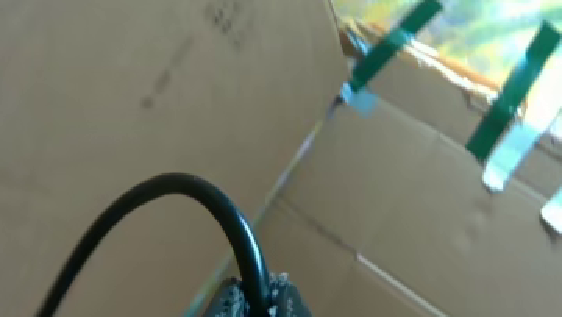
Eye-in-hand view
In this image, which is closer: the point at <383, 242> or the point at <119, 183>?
point at <119, 183>
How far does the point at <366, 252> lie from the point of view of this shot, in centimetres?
107.3
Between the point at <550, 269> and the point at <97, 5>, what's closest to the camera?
point at <97, 5>
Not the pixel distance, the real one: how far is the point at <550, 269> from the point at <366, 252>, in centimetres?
35.1
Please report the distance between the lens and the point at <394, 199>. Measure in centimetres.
107.1
